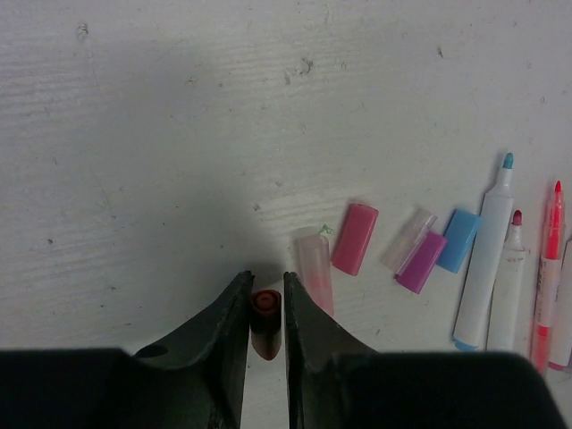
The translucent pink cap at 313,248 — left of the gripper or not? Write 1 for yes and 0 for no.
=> 0
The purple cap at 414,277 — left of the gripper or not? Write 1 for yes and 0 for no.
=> 0
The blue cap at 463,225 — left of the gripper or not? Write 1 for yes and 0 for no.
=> 0
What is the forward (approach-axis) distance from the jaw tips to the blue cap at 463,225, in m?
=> Roughly 0.03 m.
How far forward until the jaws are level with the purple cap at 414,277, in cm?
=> 1 cm in the pointing direction.
